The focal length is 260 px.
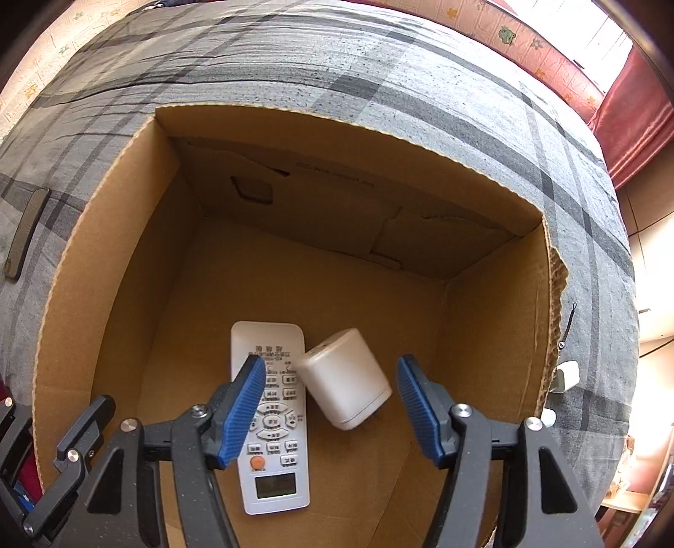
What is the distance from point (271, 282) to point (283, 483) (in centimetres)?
14.5

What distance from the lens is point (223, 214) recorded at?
0.606 ft

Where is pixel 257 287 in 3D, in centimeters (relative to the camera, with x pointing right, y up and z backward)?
(-5.5, 0.4, -18.4)

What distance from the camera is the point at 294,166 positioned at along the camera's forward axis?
12.3 cm

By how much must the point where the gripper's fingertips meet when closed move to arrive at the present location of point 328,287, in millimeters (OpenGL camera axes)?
(-4, 40, -61)

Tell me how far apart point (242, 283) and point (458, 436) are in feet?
0.549

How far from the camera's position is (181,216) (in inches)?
6.12

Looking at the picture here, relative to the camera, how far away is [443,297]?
0.197 metres

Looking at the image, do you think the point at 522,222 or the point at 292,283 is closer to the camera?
the point at 522,222

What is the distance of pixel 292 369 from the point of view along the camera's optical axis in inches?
5.99

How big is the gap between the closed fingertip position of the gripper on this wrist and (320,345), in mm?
29

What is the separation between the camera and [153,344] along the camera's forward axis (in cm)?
16.4

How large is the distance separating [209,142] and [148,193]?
1.76 inches

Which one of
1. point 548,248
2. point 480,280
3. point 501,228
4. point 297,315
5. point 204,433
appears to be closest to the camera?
point 204,433

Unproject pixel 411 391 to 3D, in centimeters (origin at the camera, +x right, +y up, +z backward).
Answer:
(3.1, -3.9, -9.3)

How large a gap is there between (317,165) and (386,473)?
209 millimetres

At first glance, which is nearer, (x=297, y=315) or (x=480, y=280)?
(x=480, y=280)

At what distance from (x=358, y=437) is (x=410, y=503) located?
65 mm

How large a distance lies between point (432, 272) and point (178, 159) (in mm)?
196

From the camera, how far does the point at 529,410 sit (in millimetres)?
74

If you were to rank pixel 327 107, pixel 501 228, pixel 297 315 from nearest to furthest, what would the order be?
pixel 501 228 < pixel 297 315 < pixel 327 107

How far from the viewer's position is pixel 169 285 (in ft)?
0.561

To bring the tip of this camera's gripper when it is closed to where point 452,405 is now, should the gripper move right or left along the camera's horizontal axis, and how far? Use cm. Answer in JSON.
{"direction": "right", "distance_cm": 4.1}

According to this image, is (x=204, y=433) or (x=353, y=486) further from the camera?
(x=353, y=486)

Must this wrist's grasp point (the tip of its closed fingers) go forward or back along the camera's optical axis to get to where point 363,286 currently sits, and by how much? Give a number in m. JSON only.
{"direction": "forward", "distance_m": 0.064}

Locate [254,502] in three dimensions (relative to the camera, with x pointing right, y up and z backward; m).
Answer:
(-0.055, -0.147, -0.131)

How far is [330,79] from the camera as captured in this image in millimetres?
262
